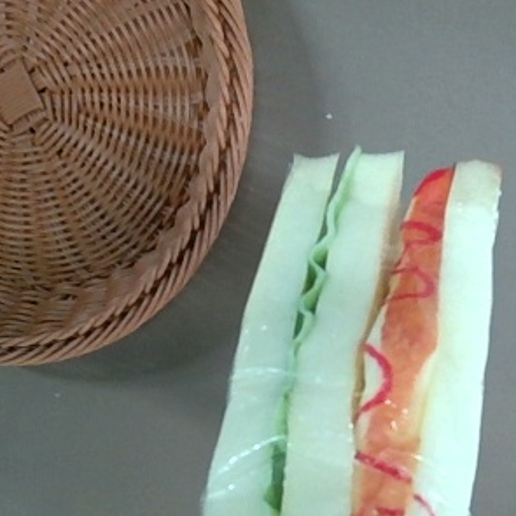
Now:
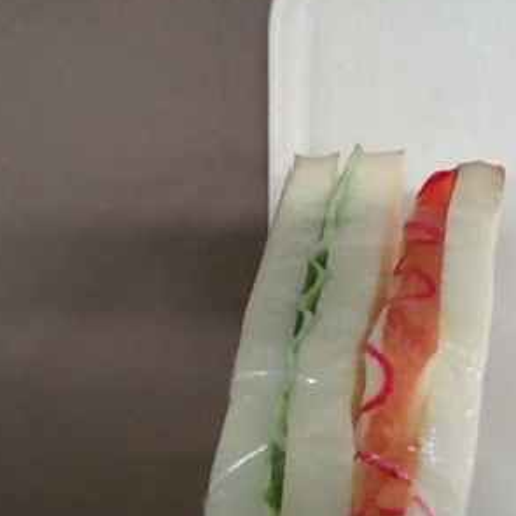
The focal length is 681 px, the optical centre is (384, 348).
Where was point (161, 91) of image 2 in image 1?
out of view
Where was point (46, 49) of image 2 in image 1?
out of view
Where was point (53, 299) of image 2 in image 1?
hidden
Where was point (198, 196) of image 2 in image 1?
out of view
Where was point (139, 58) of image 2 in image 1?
out of view
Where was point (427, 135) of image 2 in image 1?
out of view
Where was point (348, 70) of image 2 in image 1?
out of view
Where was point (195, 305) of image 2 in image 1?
out of view
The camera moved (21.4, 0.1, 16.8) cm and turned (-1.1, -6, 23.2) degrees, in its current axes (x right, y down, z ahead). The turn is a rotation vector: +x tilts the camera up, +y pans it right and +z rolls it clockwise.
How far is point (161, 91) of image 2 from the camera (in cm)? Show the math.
In image 1: out of view, so can't triangulate
Depth ≈ 21.1 cm
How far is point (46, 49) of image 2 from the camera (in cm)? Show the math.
In image 1: out of view, so can't triangulate
Depth ≈ 21.1 cm
